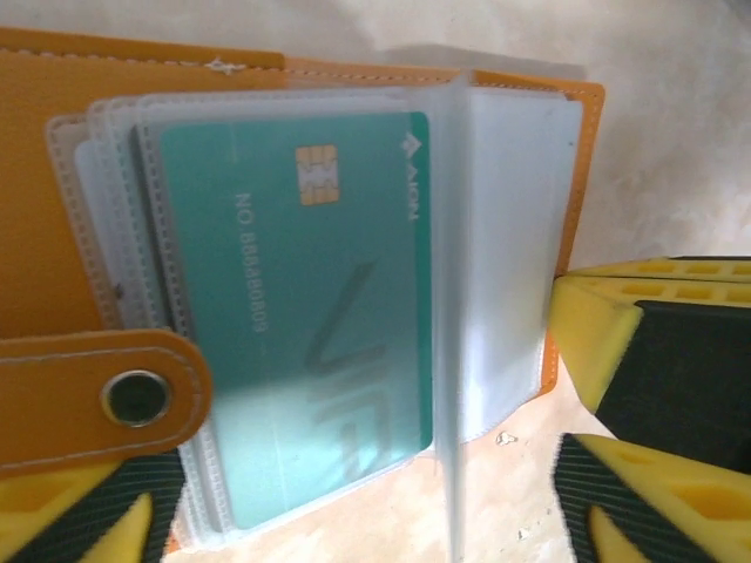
forward reach from fingertips to the teal credit card at x=295, y=317 (inches): 0.3
L/R of the teal credit card at x=295, y=317 w.r.t. gripper: left
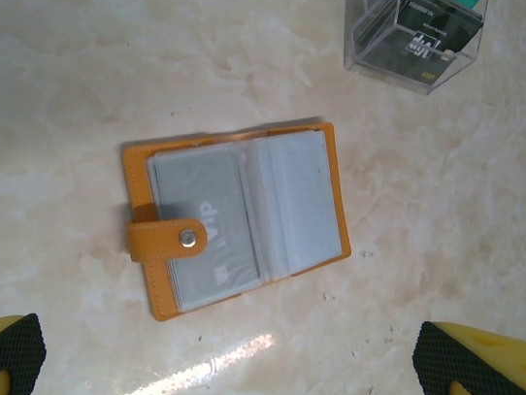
forward reach from fingertips to the orange snap strap at x=165, y=240 (inches): 4.2
L/R of the thin grey credit card at x=209, y=206 w.r.t. gripper: left
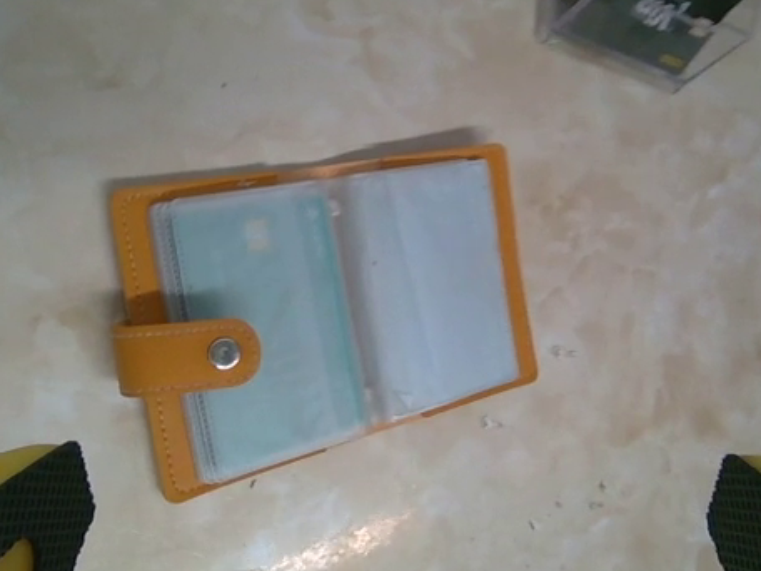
forward reach from fingertips to the teal credit card at x=266, y=323 (inches): 4.8
L/R of the teal credit card at x=266, y=323 w.r.t. gripper: left
